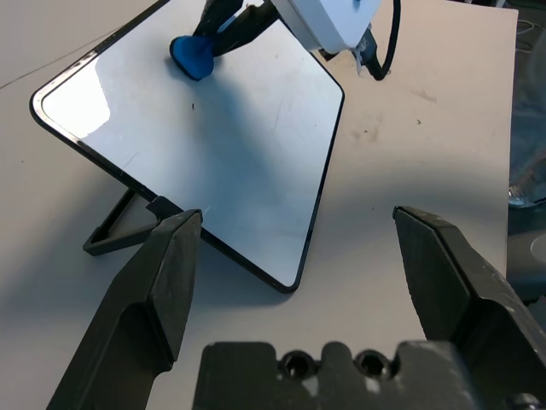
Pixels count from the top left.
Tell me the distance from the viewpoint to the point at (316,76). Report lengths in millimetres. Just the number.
385
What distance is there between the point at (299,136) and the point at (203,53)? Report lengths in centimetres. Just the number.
11.2
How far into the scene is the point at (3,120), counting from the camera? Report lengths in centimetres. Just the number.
35.4
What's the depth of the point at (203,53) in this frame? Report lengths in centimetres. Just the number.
26.0
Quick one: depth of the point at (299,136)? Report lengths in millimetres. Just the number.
321
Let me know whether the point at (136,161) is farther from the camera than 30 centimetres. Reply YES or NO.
NO
